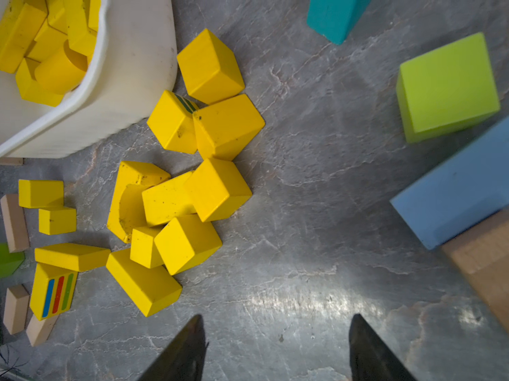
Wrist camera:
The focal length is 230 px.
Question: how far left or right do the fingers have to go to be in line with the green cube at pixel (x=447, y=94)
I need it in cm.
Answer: right by 7.1

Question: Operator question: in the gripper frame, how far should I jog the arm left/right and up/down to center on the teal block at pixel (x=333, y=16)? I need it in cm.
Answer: right by 3.3, up by 11.7

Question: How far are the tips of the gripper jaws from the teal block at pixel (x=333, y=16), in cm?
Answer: 15.8

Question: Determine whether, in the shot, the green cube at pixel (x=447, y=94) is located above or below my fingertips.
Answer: above

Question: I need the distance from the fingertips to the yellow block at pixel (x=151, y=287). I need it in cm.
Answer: 13.6

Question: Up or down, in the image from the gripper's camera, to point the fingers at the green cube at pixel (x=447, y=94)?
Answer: up

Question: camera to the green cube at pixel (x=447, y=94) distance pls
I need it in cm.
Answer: 9.5

